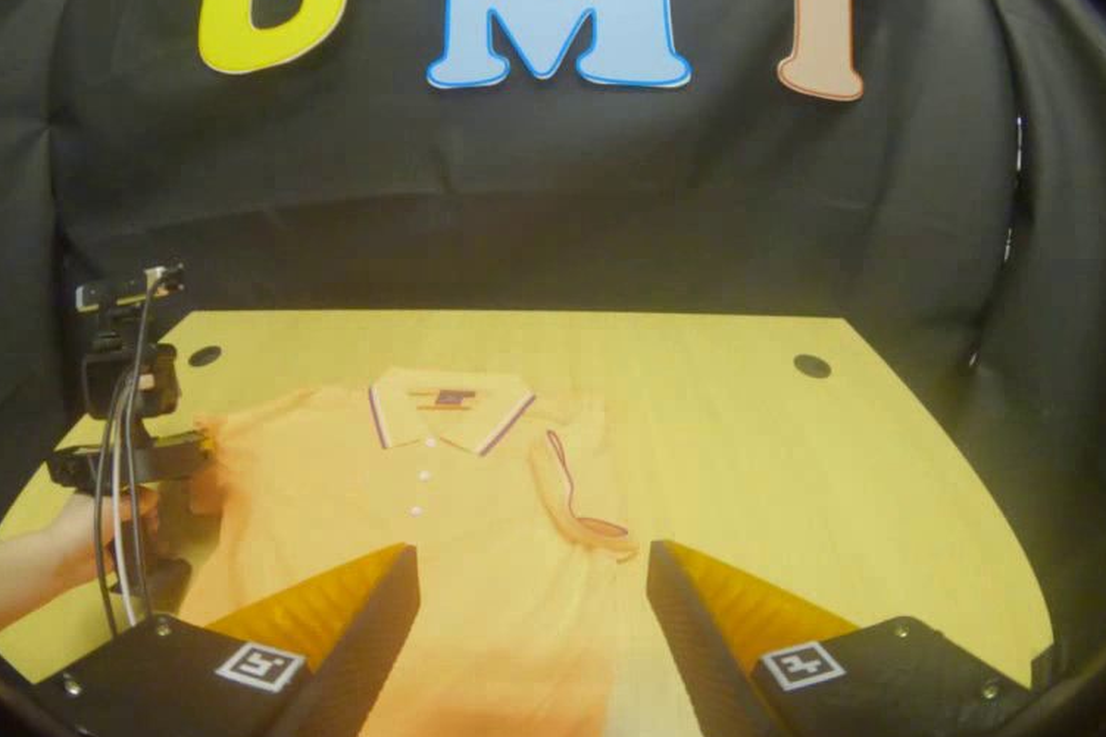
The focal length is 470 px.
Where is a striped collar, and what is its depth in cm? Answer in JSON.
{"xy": [452, 405], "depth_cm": 47.8}
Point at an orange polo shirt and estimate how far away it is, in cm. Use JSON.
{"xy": [439, 461], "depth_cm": 41.7}
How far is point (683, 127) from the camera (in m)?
0.547
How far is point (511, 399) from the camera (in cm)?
48.5
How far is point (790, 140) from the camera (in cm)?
53.4
